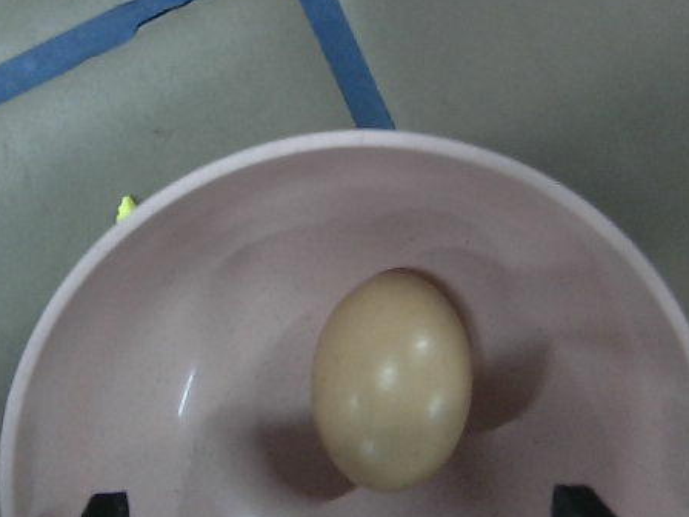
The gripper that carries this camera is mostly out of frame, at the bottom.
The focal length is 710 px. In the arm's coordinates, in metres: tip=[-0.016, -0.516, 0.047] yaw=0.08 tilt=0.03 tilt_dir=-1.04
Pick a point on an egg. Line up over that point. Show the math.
Egg: at (392, 379)
Where the gripper would land: (327, 466)
Error right in the image ≈ 0.015 m
Error up in the image ≈ 0.025 m
Image right, in the arm's axes = (cos(yaw), sin(yaw)) = (cos(0.08), sin(0.08)) = (0.997, 0.080)
Image up, in the arm's axes = (-sin(yaw), cos(yaw)) = (-0.080, 0.997)
Move = error right * image right + error up * image up = 0.015 * (0.997, 0.080) + 0.025 * (-0.080, 0.997) = (0.013, 0.026) m
Target = tip + move = (-0.016, -0.516) + (0.013, 0.026) = (-0.003, -0.490) m
Length of the move = sqrt(0.013^2 + 0.026^2) = 0.029 m
Lined up already (within 0.02 m)? 0.029 >= 0.02, so no
